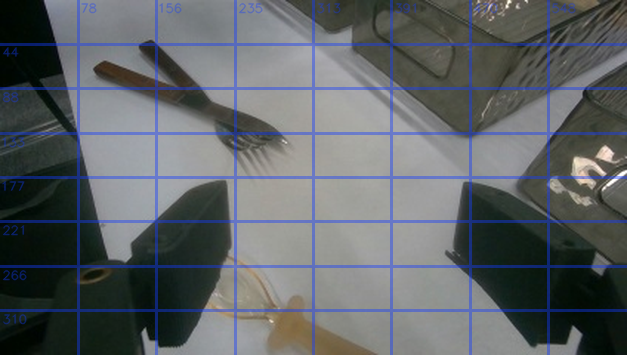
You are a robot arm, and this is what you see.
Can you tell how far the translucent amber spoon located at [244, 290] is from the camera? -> 7.0in
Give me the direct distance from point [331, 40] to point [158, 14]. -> 8.1in
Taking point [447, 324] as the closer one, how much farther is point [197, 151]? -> 2.9in
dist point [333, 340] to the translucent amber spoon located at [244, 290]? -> 2.1in
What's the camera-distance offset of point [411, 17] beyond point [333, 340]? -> 2.6in
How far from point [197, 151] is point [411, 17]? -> 7.2in
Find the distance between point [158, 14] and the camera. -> 14.3in
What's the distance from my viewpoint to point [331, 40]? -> 12.8in
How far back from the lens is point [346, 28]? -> 13.3in
